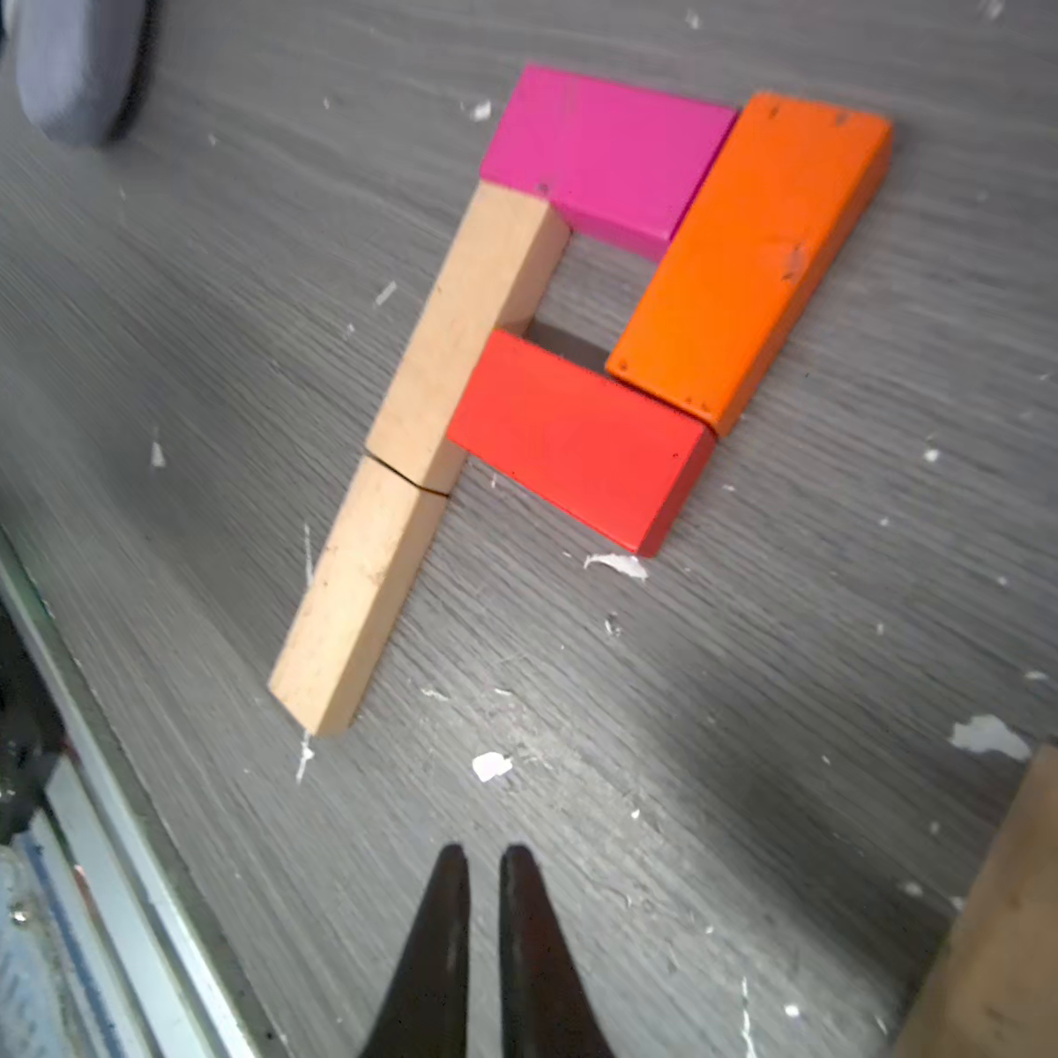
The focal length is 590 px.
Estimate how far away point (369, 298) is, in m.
0.196
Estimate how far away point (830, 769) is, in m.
0.119
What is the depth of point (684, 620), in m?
0.136
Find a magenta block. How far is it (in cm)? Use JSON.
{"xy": [610, 148], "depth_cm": 14.0}
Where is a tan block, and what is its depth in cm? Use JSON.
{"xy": [510, 240], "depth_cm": 15.3}
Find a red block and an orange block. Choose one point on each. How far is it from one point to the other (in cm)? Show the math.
Red block: at (610, 453), depth ≈ 13.4 cm
Orange block: at (804, 160), depth ≈ 11.8 cm
Offset in the image plane ≈ 6.4 cm
Depth offset = 13.4 − 11.8 = 1.6 cm
Total distance = √(offset in the image plane² + depth offset²) = √(6.4² + 1.6²) = 6.6 cm
